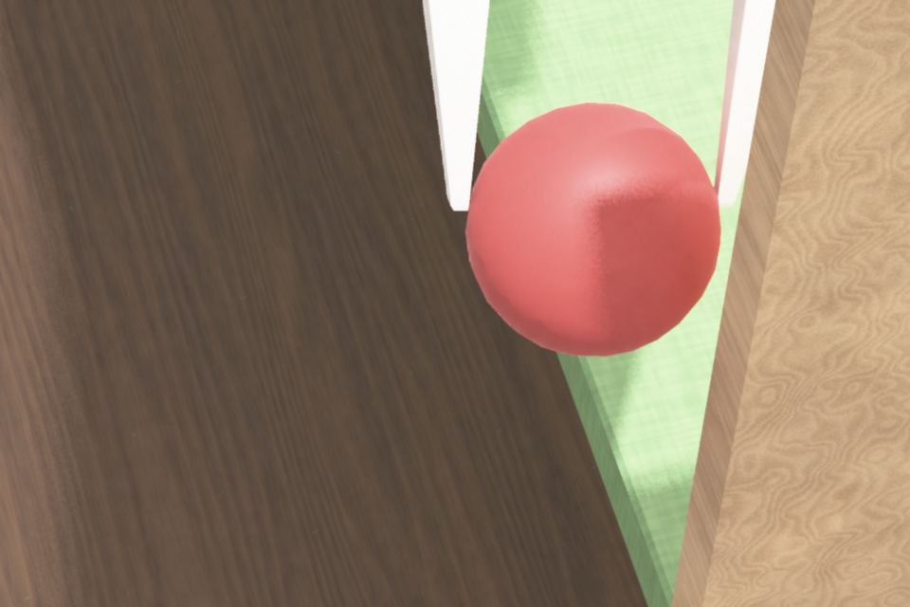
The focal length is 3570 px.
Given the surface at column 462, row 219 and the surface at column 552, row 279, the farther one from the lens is the surface at column 462, row 219.
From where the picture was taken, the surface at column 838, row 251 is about 35.4 inches away.
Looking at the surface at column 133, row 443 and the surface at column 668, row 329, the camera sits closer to the surface at column 668, row 329.
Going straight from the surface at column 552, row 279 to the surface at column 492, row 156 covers 1.7 inches.
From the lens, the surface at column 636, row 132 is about 38.0 inches away.
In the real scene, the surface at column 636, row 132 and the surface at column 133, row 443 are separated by 50.1 inches, point to point.
